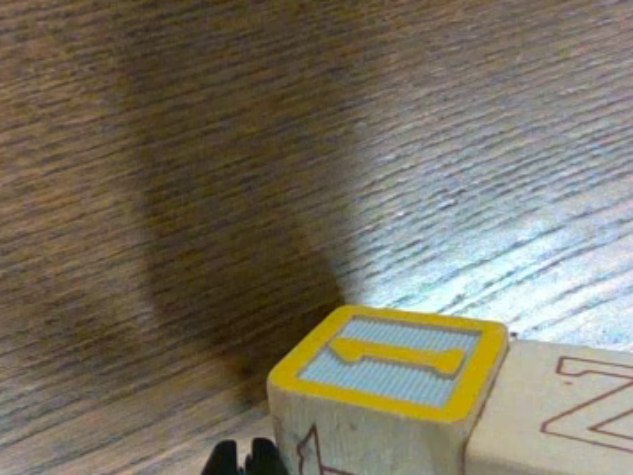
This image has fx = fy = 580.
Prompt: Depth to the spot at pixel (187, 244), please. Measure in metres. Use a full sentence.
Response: Along the camera's viewing axis, the spot at pixel (187, 244) is 0.094 metres out.

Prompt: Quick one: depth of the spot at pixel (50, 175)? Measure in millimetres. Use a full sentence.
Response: The camera sees the spot at pixel (50, 175) at a depth of 83 millimetres.

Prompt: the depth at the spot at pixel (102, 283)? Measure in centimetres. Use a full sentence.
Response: From where the picture was taken, the spot at pixel (102, 283) is about 9.0 centimetres away.

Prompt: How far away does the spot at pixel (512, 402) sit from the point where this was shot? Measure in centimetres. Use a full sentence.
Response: From where the picture was taken, the spot at pixel (512, 402) is about 8.1 centimetres away.

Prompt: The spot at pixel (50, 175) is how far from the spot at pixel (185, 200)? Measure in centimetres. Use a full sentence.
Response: distance from the spot at pixel (185, 200) to the spot at pixel (50, 175) is roughly 2.1 centimetres

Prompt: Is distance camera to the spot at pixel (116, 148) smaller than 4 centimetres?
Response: Nope

